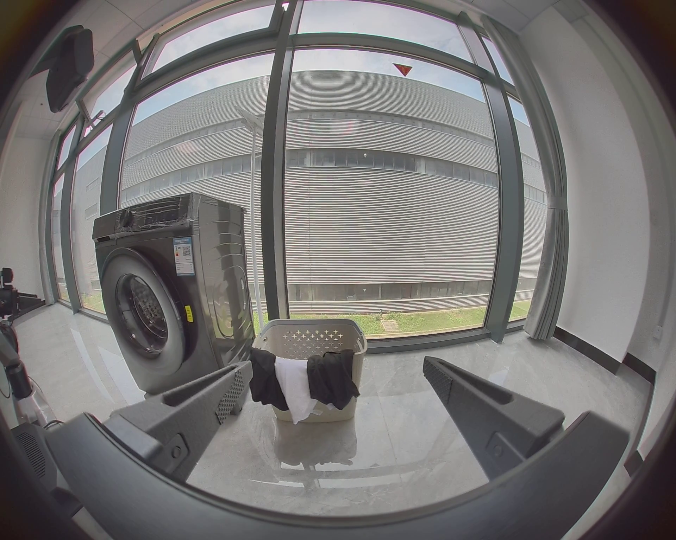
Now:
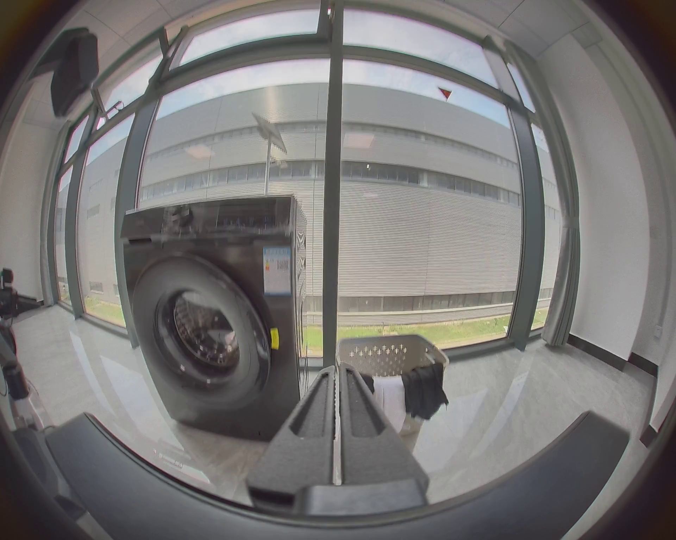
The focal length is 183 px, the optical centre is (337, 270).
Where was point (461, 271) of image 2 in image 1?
[419, 254]
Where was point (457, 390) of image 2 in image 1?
[409, 381]
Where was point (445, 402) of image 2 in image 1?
[356, 392]
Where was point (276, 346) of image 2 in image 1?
[190, 321]
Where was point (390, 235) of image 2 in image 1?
[333, 219]
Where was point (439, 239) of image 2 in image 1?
[391, 221]
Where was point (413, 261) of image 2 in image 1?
[360, 244]
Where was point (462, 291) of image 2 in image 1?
[422, 276]
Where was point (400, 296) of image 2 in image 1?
[349, 281]
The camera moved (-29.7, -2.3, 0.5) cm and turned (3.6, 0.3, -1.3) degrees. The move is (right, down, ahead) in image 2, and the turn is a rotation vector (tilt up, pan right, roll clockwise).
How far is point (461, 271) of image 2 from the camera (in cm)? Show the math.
Match in image 1: (419, 254)
Lens distortion: too large to triangulate
Estimated depth ≈ 99.6 cm
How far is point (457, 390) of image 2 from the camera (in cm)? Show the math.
Match in image 1: (409, 381)
Lens distortion: too large to triangulate
Estimated depth ≈ 75.1 cm
